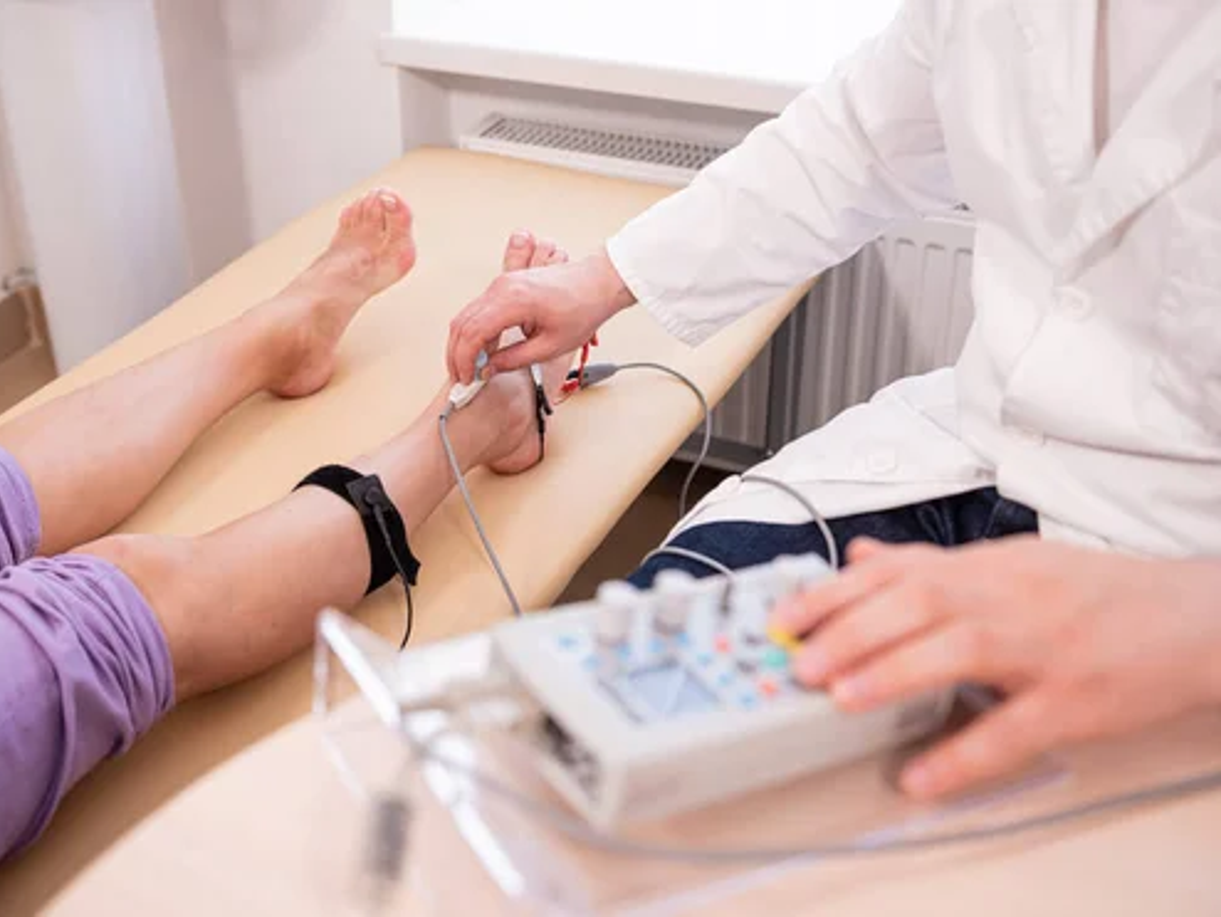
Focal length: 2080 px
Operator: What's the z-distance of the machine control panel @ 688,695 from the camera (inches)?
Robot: About 44.4 in.
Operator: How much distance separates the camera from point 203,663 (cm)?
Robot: About 154.1 cm.
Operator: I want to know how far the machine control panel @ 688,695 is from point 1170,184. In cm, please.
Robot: About 55.1 cm.
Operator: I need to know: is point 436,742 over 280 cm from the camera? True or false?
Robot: False.
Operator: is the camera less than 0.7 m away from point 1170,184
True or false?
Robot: False.
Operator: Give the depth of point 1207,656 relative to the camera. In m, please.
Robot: About 1.163 m.
